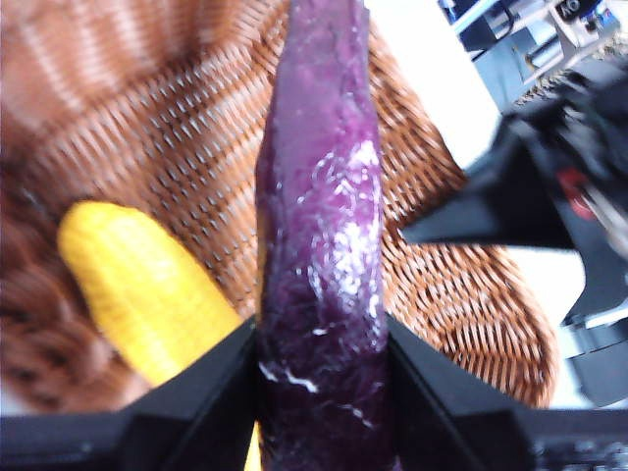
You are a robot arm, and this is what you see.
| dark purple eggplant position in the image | <323, 226> |
